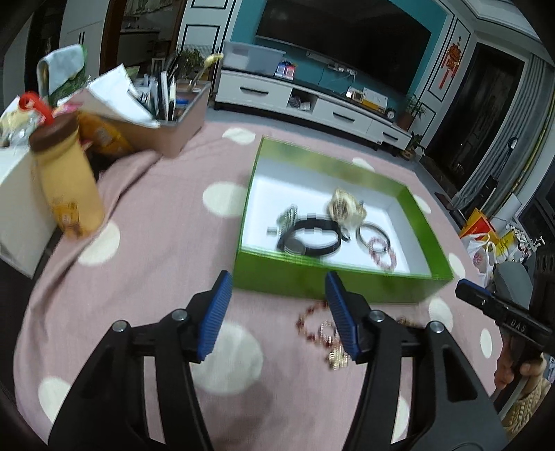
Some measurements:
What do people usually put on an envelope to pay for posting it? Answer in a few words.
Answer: A postage stamp
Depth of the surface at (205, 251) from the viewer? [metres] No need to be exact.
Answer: It's about 0.23 m away.
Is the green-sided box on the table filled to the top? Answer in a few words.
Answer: No, it's mostly empty.
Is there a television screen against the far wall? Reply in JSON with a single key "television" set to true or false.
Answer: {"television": true}
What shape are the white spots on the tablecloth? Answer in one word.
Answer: Round
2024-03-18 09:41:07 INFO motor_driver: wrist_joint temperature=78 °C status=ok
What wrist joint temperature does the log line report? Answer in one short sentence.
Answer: The wrist joint temperature is 78 °C.
